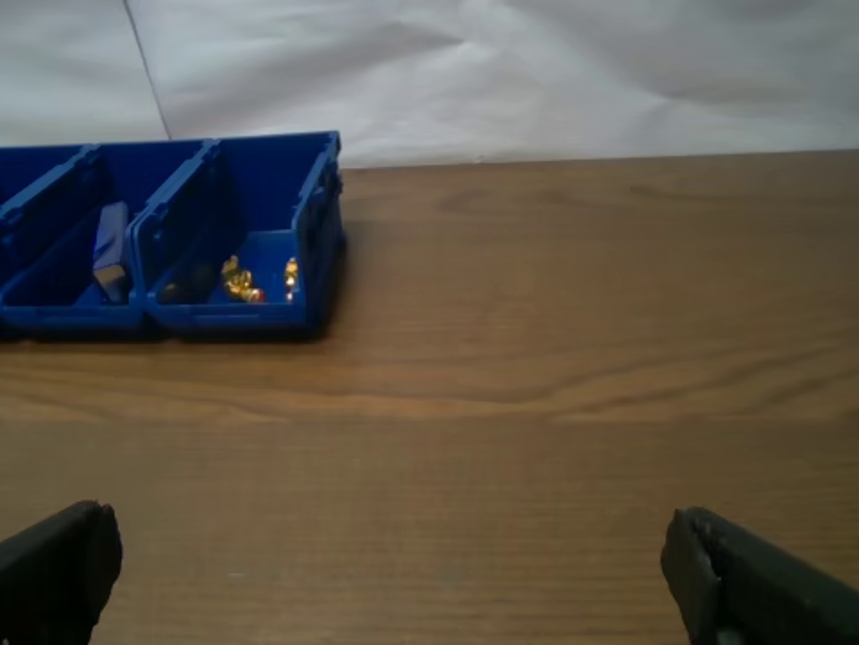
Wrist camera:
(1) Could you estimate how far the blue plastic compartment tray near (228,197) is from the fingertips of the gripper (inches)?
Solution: 15.8in
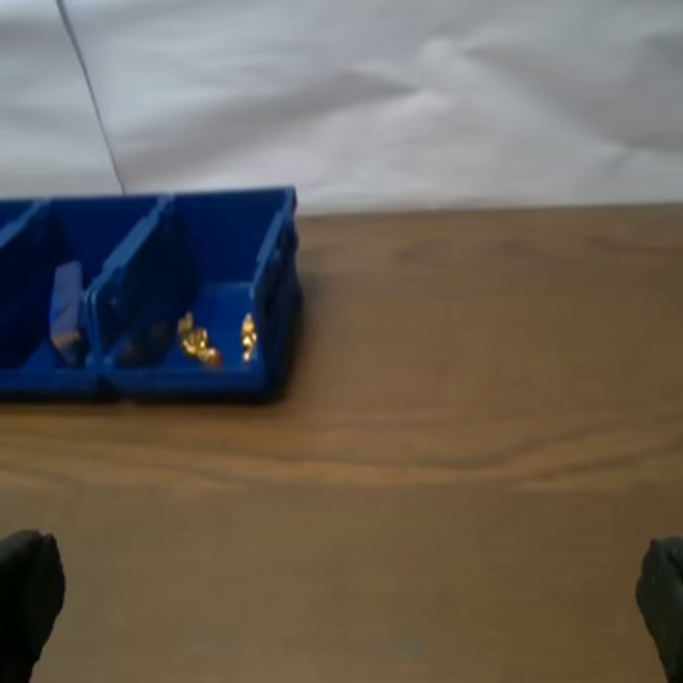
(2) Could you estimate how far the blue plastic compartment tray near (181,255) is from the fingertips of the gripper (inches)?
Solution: 16.0in
